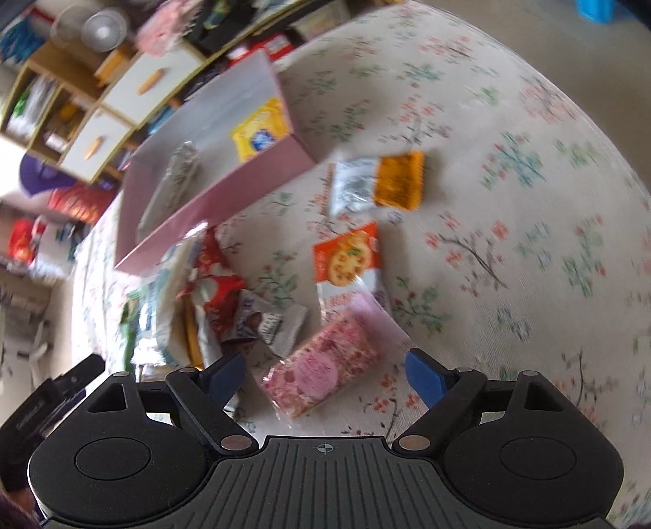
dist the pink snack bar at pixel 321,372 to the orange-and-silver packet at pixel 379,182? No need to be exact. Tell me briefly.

131 millimeters or so.

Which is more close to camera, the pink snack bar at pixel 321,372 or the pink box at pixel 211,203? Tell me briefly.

The pink snack bar, it seems.

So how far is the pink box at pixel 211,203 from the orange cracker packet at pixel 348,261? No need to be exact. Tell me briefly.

Roughly 141 millimeters.

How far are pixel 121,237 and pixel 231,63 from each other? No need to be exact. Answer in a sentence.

My estimate is 905 millimeters.

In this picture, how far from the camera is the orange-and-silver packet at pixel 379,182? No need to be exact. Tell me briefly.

Estimated at 202 millimeters.

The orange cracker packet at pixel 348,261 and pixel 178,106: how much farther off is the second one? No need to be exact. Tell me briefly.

Approximately 748 millimeters.

